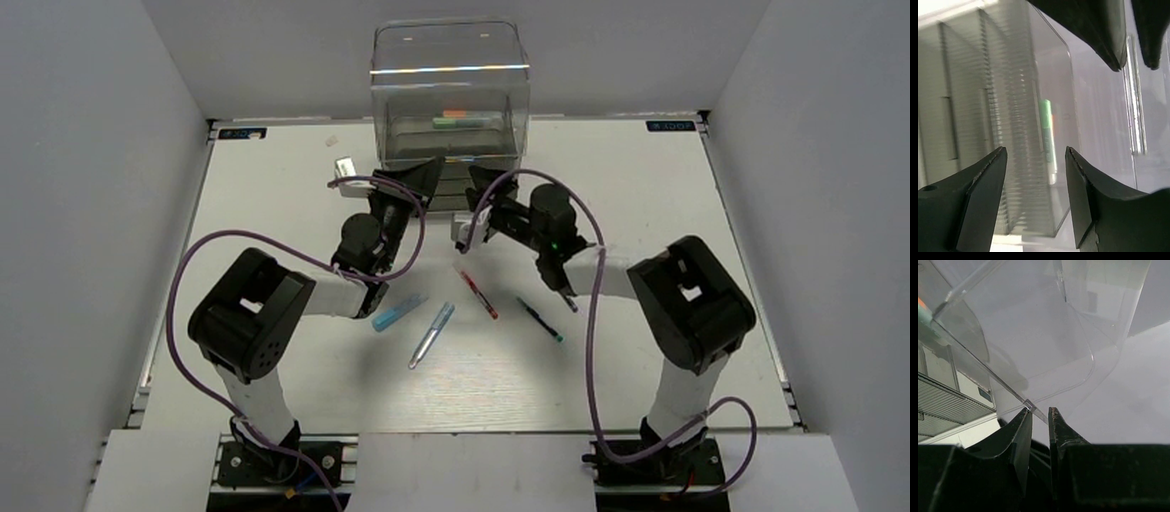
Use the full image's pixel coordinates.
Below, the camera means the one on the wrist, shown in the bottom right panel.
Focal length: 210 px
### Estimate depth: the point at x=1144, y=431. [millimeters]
690

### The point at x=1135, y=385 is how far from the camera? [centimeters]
74.9

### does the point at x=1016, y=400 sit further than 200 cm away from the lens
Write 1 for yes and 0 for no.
0

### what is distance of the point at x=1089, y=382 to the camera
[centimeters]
79.6

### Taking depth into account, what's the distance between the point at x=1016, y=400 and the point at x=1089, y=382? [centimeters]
29.7

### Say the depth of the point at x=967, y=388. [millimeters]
617

